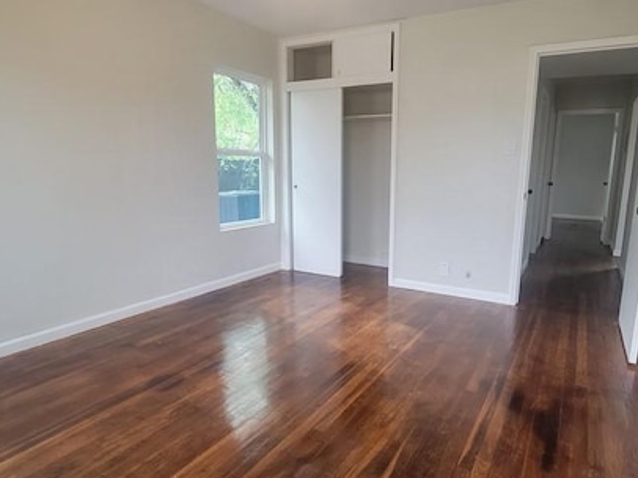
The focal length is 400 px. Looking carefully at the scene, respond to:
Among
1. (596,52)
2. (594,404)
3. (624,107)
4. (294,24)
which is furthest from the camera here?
(624,107)

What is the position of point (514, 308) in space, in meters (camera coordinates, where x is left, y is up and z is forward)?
(-1.71, -0.60, 3.30)

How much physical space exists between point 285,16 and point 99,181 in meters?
2.11

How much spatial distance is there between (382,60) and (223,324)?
8.95 ft

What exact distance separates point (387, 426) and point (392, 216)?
2.38 m

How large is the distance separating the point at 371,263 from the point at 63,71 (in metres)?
3.41

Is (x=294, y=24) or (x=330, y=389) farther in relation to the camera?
(x=294, y=24)

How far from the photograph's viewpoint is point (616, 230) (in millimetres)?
5138

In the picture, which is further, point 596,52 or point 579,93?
point 579,93

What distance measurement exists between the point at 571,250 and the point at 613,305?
241cm

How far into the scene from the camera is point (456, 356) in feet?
8.25

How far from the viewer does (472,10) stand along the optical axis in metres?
3.25

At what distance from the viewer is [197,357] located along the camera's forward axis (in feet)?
8.69

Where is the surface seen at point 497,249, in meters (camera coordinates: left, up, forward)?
(-1.61, -0.09, 3.42)

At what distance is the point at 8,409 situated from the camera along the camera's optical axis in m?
2.19

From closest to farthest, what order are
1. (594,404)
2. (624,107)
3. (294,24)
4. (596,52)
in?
1. (594,404)
2. (596,52)
3. (294,24)
4. (624,107)

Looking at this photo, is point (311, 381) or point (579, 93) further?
point (579, 93)

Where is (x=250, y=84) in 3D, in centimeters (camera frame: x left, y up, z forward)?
(65, 158, 423)

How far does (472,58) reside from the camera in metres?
3.31

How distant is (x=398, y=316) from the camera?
323 centimetres

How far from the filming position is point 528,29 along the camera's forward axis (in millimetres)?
3028

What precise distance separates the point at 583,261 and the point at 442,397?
3.92 metres

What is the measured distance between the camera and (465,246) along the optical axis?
3582 millimetres
